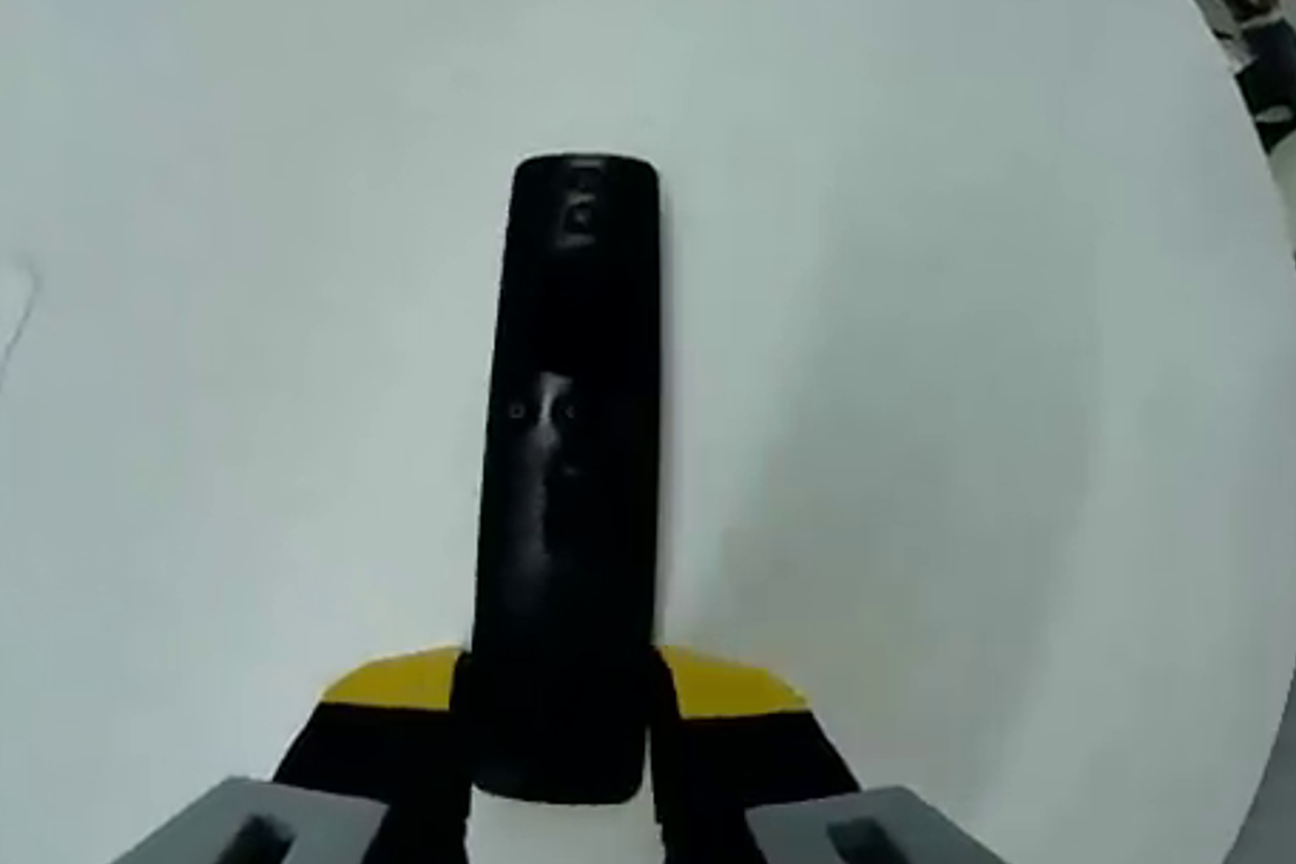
Input: Across, is the remote control located at (x=567, y=476) bigger than 5.4 centimetres?
Output: No
Input: Camera-to-white worktop located at (x=200, y=191) range (centimeters)? Tell me briefly.
Output: About 16.5 centimetres from the camera.
Input: If I'm looking through this camera, how far away is the remote control located at (x=567, y=476) (centimeters)? Tell me briefly.
Output: Close to 11.6 centimetres.
Input: how far the remote control located at (x=567, y=476) from the white worktop located at (x=200, y=191)
Use centimeters. Tell me briefly.
Output: 15.2 centimetres or so.
